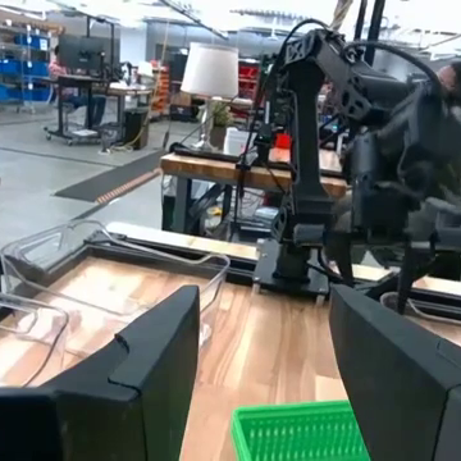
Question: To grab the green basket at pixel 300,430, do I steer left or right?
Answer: Right

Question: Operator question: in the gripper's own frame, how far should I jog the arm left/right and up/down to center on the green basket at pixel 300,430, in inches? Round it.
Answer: Right by 2 in and down by 9 in

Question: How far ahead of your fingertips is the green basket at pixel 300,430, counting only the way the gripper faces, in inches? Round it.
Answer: 7 in

